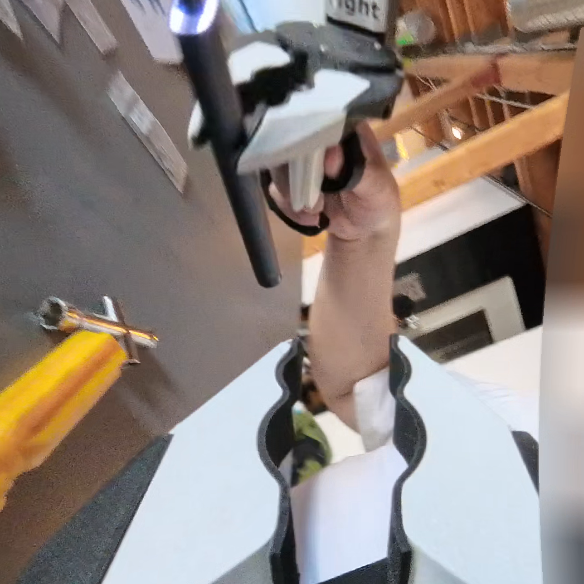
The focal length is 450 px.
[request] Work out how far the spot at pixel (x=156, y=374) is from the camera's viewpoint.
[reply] 0.194 m.
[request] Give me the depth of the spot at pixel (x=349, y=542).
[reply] 0.221 m.
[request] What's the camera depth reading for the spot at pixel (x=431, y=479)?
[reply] 0.075 m.
